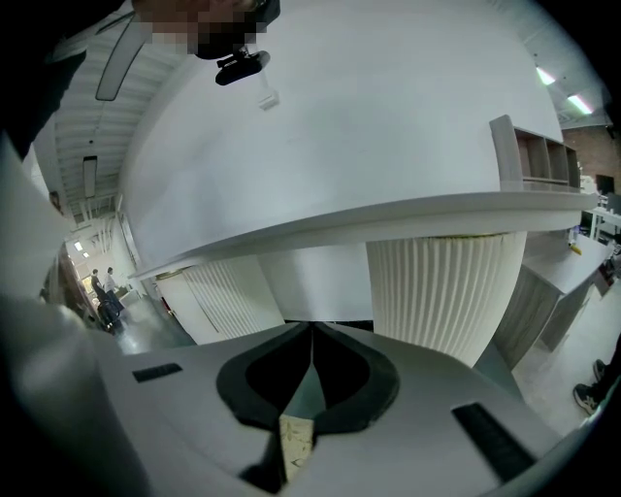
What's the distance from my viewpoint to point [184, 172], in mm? The depth is 775 mm.
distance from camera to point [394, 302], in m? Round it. Maybe 0.21 m.
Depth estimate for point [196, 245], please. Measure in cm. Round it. Close to 97 cm.
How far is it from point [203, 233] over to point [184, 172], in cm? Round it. Approximately 47 cm.
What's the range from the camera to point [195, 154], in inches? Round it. I'd estimate 28 in.
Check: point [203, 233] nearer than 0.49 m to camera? No
